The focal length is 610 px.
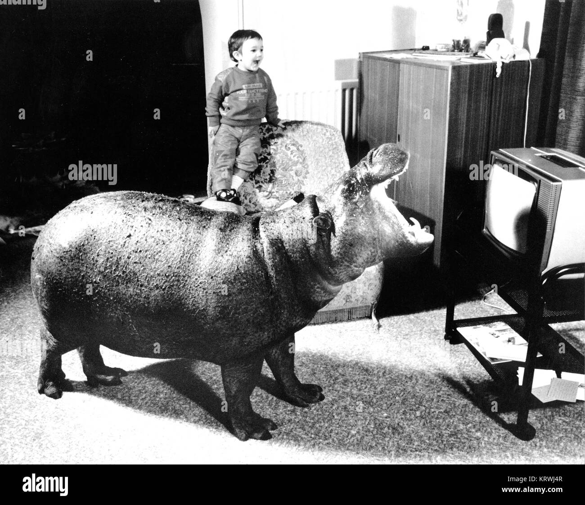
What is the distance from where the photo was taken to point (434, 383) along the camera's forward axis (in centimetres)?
235

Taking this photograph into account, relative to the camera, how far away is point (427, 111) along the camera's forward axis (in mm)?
3066

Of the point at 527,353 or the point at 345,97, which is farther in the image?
the point at 345,97

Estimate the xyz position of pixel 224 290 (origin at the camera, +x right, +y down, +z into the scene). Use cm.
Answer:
(-18, 10, 166)

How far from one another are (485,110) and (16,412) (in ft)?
7.96

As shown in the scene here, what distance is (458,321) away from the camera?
106 inches

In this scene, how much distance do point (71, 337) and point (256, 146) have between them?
134 cm

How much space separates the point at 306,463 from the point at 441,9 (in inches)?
119

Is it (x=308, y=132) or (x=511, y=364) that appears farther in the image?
(x=308, y=132)

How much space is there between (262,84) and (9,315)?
1.59 m

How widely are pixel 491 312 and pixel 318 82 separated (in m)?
1.76

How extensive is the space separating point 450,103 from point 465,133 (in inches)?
6.8

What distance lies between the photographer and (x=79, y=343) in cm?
194

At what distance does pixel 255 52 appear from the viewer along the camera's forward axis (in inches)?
105

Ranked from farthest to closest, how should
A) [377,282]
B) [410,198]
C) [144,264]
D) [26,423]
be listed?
[410,198]
[377,282]
[26,423]
[144,264]

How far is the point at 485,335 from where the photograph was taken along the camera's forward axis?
2.51m

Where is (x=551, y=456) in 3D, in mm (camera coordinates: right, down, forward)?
(831, 656, 1962)

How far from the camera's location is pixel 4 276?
124 inches

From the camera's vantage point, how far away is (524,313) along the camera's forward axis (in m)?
2.08

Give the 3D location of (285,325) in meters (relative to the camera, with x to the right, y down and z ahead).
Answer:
(-0.02, 0.21, 1.75)

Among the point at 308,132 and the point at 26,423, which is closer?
the point at 26,423

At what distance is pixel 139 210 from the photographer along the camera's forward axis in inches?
67.9

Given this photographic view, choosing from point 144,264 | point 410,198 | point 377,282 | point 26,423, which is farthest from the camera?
point 410,198
